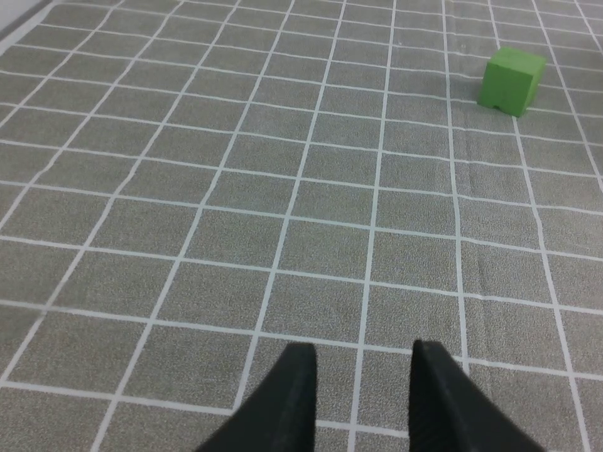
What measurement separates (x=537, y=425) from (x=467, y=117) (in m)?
0.24

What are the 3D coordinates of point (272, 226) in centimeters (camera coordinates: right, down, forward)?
(-1.6, 0.0, 31.4)

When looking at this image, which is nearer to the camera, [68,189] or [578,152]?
[68,189]

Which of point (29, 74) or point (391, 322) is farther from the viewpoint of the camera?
point (29, 74)

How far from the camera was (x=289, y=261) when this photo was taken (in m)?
0.29

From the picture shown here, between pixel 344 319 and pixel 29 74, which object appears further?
pixel 29 74

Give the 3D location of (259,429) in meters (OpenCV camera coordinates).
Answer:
(-0.006, 0.029, 0.081)

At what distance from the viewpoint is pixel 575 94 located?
44.6 centimetres

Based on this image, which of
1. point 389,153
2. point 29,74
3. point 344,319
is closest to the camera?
point 344,319

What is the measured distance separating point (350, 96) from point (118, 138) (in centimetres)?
16.6

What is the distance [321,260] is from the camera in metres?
0.30

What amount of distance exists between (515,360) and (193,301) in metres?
0.15

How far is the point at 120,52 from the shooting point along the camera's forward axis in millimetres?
458

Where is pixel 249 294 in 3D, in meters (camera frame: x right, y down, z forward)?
(-0.025, 0.033, 0.277)

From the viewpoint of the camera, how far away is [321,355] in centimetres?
25.2

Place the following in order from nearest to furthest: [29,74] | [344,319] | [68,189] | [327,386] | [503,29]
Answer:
[327,386] < [344,319] < [68,189] < [29,74] < [503,29]

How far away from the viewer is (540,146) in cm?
38.7

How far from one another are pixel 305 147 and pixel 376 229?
0.286 feet

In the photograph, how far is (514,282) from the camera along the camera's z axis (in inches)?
11.39

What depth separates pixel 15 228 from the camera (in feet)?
1.00

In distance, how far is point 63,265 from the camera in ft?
0.94

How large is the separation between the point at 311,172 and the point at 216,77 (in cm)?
13.5

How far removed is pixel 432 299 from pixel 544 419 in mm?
74
